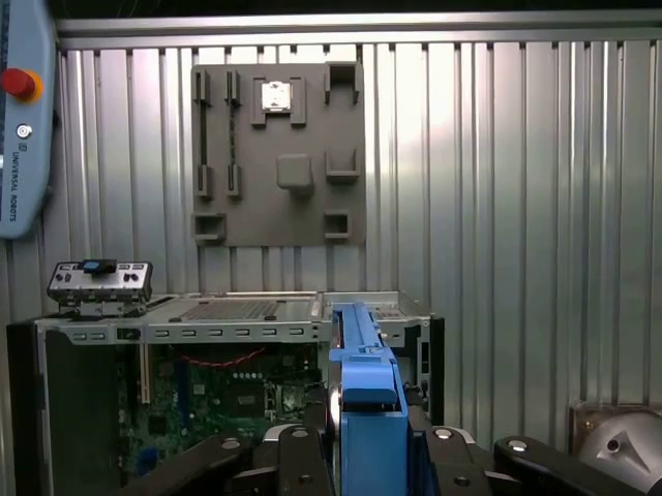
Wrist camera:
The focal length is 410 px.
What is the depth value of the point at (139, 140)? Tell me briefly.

493 millimeters from the camera.

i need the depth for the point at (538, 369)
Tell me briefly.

Looks like 508 millimeters.

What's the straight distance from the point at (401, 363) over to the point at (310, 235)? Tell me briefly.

Around 206 millimeters, point to point.

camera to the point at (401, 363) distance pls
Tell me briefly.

Somewhere near 344 millimeters.

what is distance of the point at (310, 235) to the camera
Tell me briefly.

494 millimeters, roughly.

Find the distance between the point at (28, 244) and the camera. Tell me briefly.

Depth: 498 millimeters.

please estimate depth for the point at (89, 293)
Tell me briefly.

Somewhere near 371 millimeters.

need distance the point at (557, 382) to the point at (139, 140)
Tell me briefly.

That's roughly 597 millimeters.

